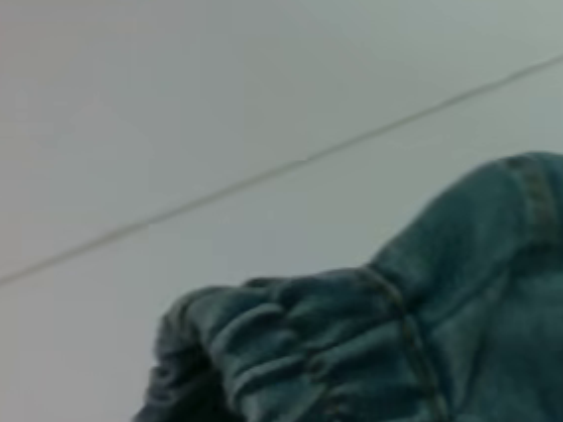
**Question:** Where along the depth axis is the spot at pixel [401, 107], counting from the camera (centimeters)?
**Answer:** roughly 45.4cm

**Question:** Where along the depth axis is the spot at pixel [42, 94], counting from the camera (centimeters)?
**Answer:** roughly 51.6cm

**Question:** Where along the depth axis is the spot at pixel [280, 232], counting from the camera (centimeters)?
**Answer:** roughly 38.2cm

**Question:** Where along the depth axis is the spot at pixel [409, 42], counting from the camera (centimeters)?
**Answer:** roughly 51.3cm

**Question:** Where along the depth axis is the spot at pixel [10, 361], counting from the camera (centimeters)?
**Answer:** roughly 34.0cm

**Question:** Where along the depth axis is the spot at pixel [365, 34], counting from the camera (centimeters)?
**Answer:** roughly 52.9cm

